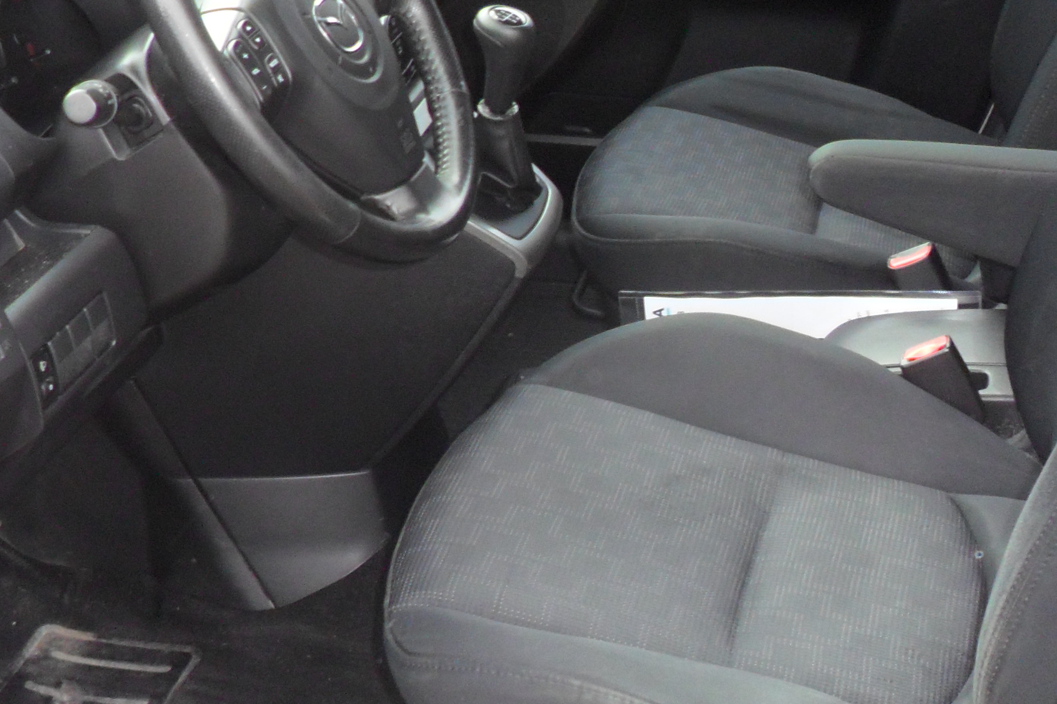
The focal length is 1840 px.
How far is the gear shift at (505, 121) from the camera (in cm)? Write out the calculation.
Endpoints: (502, 4), (506, 212)
Actual span: about 19.3 cm
Apparent span = sqrt((506 - 502)^2 + (212 - 4)^2) = 208 px
Depth = focal length * actual span / apparent span = 1840 * 19.3 / 208 = 170.7 cm
